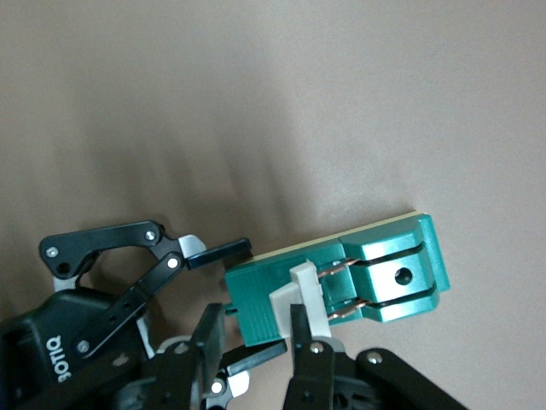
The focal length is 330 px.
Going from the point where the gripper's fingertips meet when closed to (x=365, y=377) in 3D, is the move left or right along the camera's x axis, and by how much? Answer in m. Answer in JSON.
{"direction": "right", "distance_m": 0.039}

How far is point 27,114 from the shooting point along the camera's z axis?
0.214 metres

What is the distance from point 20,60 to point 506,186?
0.318 m

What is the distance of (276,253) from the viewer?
0.199 m

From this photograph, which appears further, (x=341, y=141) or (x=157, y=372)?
(x=341, y=141)

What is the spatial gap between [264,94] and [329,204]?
0.261 feet

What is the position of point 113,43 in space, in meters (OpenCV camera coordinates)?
(-0.103, -0.104, 0.209)

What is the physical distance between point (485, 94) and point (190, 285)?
218mm

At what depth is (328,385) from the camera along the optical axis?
0.091 metres

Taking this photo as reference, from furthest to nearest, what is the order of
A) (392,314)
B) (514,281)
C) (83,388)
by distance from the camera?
1. (514,281)
2. (392,314)
3. (83,388)

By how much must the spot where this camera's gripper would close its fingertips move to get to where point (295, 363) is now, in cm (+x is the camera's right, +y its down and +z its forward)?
(1.8, -0.7, -5.2)

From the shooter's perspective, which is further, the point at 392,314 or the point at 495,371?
the point at 495,371

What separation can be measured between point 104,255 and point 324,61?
0.186m

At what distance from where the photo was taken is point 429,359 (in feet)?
0.678

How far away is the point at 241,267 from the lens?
0.619ft

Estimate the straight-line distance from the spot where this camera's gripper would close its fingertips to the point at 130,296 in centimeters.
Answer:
6.5

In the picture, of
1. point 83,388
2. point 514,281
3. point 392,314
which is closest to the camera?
point 83,388

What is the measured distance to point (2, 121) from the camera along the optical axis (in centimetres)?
21.5

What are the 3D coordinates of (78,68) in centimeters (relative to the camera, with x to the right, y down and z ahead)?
(-12.7, -8.9, 21.1)

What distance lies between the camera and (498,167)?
199 mm

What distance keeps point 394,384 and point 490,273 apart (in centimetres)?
14.5

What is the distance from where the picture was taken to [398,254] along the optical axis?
16.2cm

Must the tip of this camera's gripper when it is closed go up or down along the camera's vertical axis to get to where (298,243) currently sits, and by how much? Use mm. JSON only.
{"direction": "up", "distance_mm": 37}

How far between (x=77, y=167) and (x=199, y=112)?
0.289 ft

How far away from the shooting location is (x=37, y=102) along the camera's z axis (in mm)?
213

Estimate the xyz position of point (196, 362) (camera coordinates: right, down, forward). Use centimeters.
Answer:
(-2.8, 5.6, 11.7)

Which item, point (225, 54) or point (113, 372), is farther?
point (225, 54)
